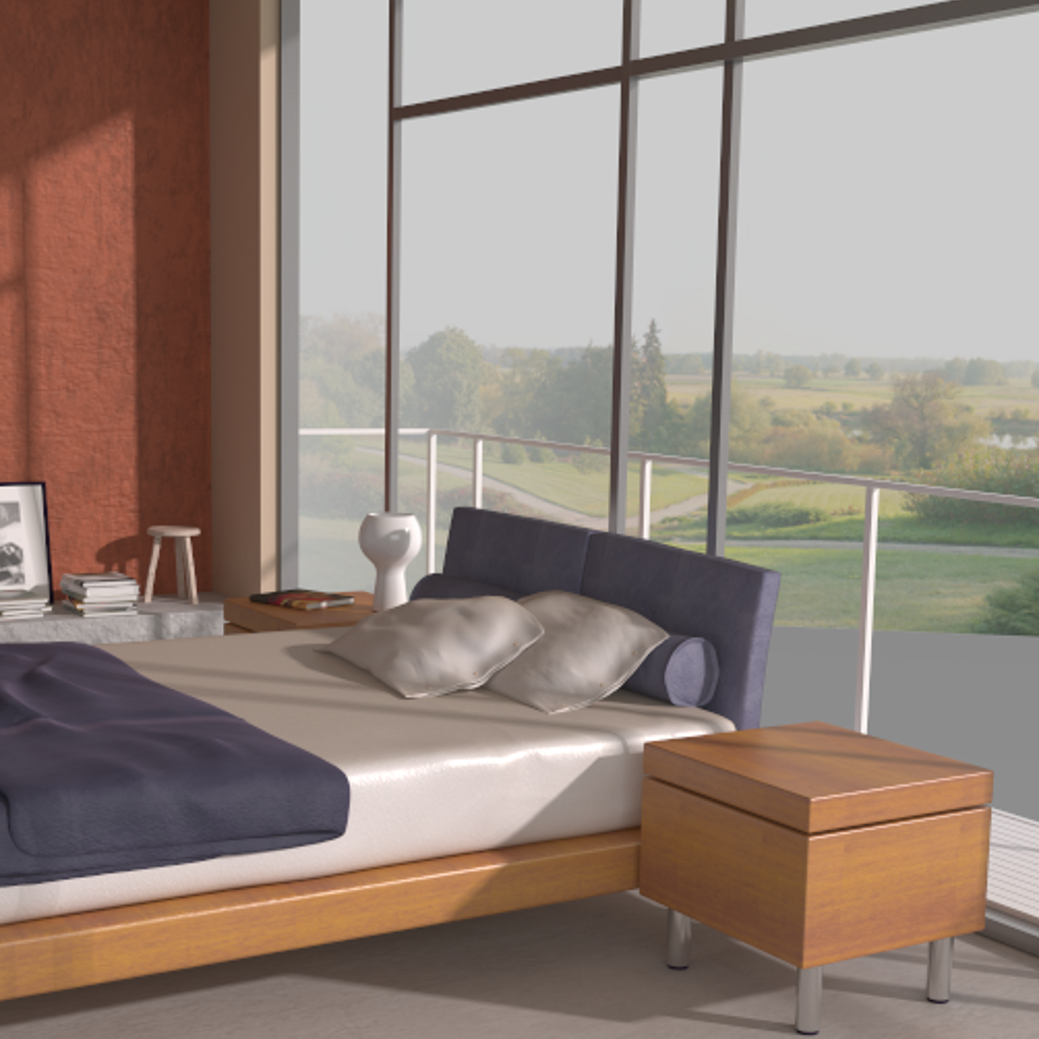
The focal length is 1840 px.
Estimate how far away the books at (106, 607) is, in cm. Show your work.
Opposite edges: (68, 607), (138, 609)
Actual span ≈ 31.4 cm
Span in the image = √((138 − 68)² + (609 − 607)²) = 70 px
Depth = focal length × actual span ÷ span in the image = 1840 × 31.4 ÷ 70 = 825.4 cm
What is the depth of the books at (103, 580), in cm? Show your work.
Opposite edges: (59, 581), (138, 582)
Actual span ≈ 35.1 cm
Span in the image = √((138 − 59)² + (582 − 581)²) = 79 px
Depth = focal length × actual span ÷ span in the image = 1840 × 35.1 ÷ 79 = 817.5 cm
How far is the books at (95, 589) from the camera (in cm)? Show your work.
Opposite edges: (60, 587), (140, 589)
Actual span ≈ 35.3 cm
Span in the image = √((140 − 60)² + (589 − 587)²) = 80 px
Depth = focal length × actual span ÷ span in the image = 1840 × 35.3 ÷ 80 = 811.9 cm
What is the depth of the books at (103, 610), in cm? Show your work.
Opposite edges: (66, 609), (140, 611)
Actual span ≈ 33.1 cm
Span in the image = √((140 − 66)² + (611 − 609)²) = 74 px
Depth = focal length × actual span ÷ span in the image = 1840 × 33.1 ÷ 74 = 823.0 cm
